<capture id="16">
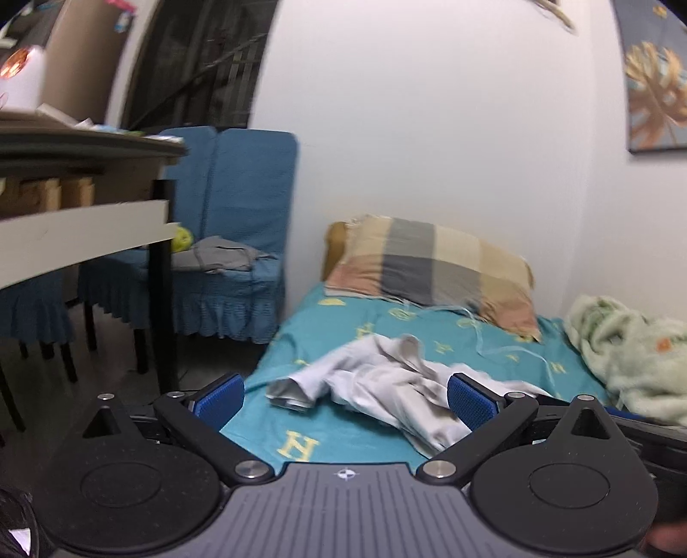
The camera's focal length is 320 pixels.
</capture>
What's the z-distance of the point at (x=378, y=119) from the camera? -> 115.5cm
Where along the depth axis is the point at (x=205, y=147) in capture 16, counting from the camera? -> 113.3cm
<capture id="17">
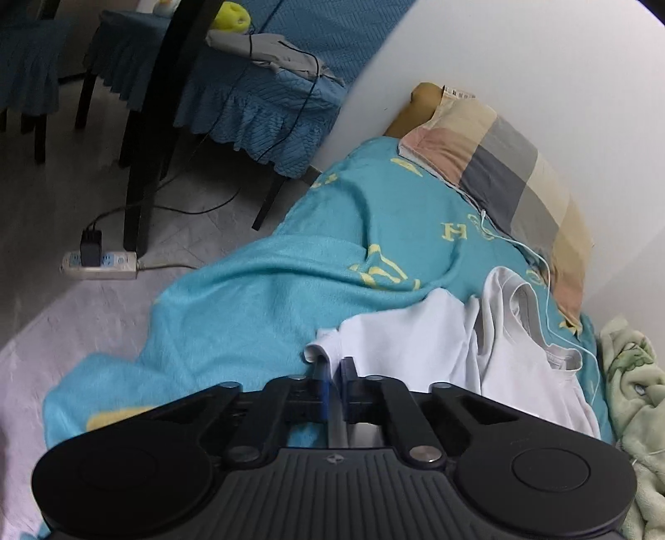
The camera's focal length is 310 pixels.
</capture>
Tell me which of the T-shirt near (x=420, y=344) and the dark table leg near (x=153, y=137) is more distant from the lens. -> the dark table leg
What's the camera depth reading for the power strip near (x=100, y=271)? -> 49.7cm
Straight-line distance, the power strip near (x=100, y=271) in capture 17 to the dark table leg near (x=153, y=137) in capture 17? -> 29.5cm
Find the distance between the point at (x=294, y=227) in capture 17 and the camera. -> 28.8cm
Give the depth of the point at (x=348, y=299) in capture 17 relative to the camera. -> 22.4cm
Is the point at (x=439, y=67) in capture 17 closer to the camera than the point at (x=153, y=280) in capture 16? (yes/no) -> no
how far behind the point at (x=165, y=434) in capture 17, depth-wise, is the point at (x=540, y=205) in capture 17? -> 62.7cm
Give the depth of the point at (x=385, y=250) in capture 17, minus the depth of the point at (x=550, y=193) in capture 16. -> -85.2cm
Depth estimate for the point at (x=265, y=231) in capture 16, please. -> 127.7cm
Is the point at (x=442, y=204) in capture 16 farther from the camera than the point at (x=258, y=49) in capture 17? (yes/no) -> yes
